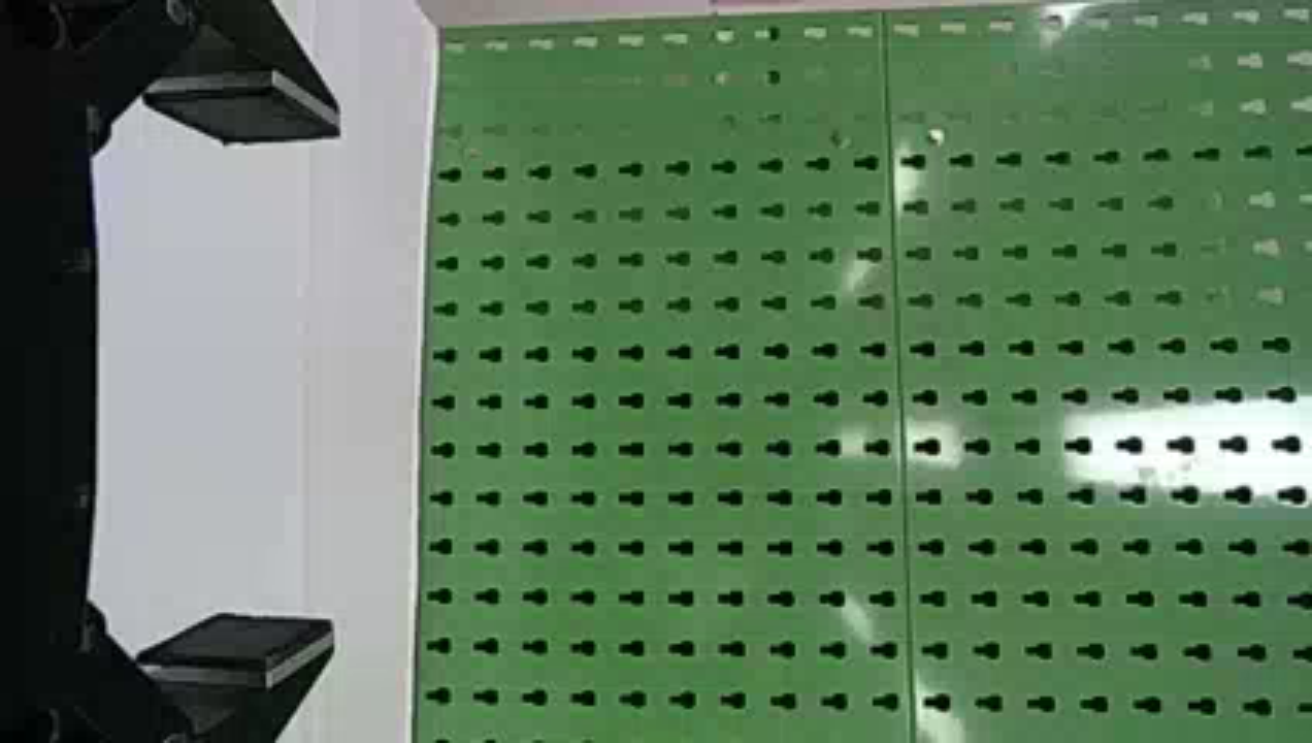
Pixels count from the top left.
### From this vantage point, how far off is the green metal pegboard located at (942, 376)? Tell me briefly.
The camera is separated from the green metal pegboard located at (942, 376) by 27.1 inches.

